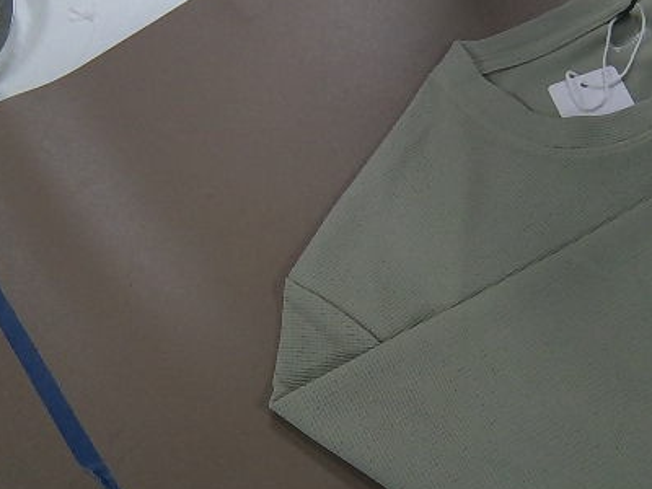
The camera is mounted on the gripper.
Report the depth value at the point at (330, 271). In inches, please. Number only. 15.5
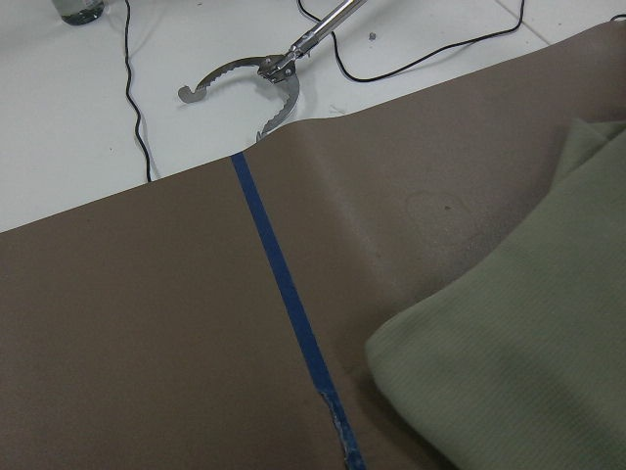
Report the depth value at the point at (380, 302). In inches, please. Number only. 11.0
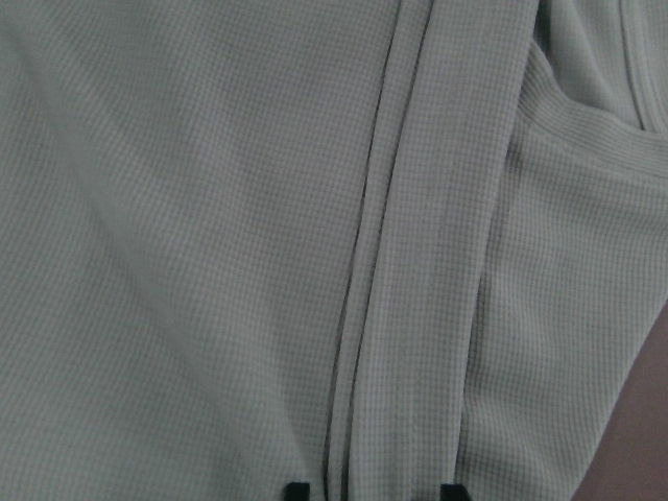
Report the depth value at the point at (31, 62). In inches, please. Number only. 6.5
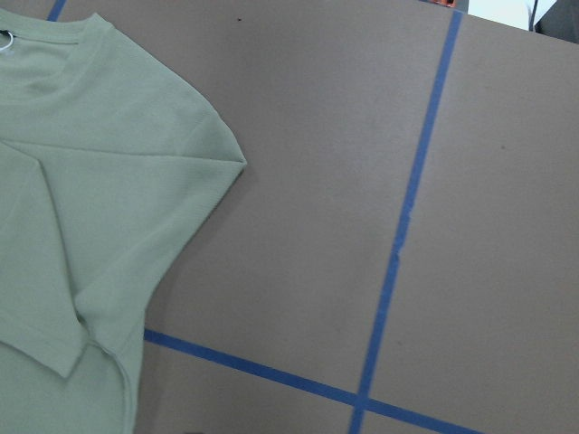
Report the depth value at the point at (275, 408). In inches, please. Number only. 14.1
